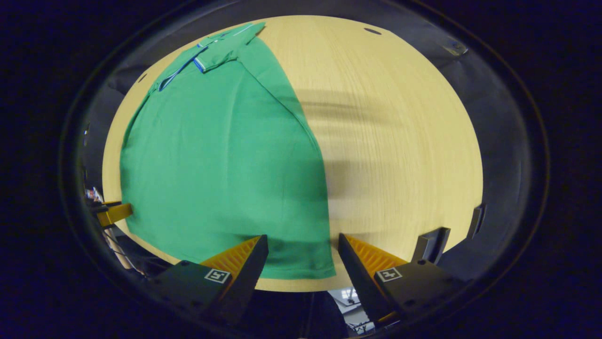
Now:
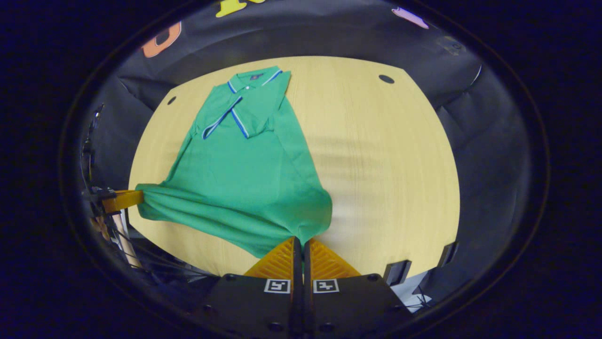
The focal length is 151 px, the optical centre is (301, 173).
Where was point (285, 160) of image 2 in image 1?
[246, 80]
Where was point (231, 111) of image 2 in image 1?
[194, 59]
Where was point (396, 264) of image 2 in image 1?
[431, 235]
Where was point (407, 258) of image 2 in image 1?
[443, 225]
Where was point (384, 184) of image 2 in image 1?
[398, 109]
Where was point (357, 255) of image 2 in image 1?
[379, 223]
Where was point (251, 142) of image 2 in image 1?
[209, 75]
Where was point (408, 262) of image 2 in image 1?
[445, 230]
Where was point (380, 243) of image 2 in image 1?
[410, 200]
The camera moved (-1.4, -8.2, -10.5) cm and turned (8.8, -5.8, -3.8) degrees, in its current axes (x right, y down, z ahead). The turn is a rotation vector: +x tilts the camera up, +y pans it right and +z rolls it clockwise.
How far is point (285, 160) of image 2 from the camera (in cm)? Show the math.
Match in image 1: (246, 80)
Lens distortion: too large to triangulate
Depth: about 27.2 cm
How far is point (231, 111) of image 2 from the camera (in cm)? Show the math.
Match in image 1: (194, 59)
Lens distortion: too large to triangulate
Depth: about 32.2 cm
